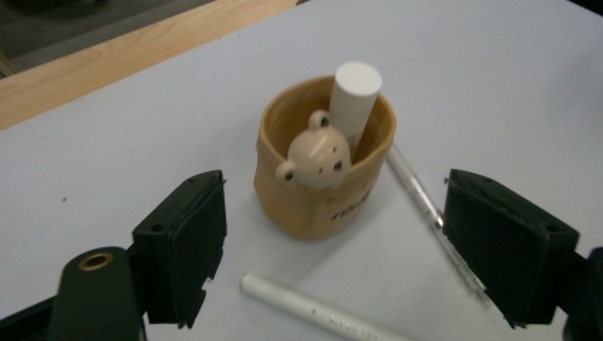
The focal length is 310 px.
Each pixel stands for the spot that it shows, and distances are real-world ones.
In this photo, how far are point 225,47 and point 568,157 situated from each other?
0.332 m

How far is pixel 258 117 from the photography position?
270 mm

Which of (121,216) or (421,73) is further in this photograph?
(421,73)

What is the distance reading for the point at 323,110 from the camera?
19.9cm

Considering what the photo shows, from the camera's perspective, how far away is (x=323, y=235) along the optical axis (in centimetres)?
20.0

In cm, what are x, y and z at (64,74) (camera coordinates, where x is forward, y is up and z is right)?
(31.6, 9.9, -24.5)

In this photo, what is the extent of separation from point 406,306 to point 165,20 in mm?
394

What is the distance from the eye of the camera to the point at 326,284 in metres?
0.199

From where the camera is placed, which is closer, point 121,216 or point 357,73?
point 357,73

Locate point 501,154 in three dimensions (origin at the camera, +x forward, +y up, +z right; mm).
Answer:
(261, 14, 170)

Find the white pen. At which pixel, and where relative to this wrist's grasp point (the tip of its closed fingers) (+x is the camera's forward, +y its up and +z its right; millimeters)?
(312, 311), offset (66, -75, -4)

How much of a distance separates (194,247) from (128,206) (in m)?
0.178

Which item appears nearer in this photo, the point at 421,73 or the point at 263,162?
the point at 263,162

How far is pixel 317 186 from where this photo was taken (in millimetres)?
135

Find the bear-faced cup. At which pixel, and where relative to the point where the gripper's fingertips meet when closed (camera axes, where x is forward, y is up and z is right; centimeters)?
(324,166), offset (1.6, 0.9, 0.0)

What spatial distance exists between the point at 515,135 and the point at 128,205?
32.4cm

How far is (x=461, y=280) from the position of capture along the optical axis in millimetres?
204

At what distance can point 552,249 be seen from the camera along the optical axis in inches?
2.44

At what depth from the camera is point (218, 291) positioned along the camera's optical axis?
0.194 metres

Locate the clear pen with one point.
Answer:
(427,206)
